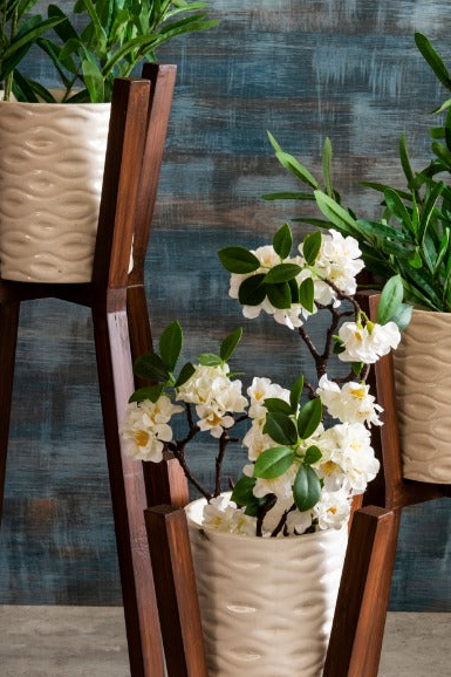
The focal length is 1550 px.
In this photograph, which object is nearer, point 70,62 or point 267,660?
point 267,660

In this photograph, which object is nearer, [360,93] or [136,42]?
[136,42]

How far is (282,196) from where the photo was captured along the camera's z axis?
2080 mm

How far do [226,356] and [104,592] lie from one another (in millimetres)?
1384

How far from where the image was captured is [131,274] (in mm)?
2303

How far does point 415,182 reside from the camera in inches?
86.4

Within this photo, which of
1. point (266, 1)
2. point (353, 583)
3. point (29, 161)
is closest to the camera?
point (353, 583)

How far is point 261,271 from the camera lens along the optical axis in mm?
1862

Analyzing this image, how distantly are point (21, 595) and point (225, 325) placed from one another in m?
0.69

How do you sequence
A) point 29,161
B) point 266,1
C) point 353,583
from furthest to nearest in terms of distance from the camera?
point 266,1 > point 29,161 > point 353,583

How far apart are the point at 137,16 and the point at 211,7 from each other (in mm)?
806

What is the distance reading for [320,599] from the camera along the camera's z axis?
1858mm

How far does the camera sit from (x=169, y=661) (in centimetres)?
188

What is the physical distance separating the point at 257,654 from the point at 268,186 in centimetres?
136

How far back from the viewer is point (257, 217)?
3.03 meters

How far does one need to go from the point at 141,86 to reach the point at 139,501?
0.57m

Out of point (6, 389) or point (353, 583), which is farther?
point (6, 389)

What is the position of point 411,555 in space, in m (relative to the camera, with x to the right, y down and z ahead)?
(0.38, 0.44, 3.11)

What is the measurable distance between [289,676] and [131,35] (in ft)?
3.03

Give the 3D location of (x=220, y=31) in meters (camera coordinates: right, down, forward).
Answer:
(-0.01, -0.58, 2.97)

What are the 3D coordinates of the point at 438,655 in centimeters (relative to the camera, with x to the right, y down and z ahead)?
(41, 60, 290)

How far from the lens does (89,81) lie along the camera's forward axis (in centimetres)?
217

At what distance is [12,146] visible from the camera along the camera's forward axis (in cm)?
216
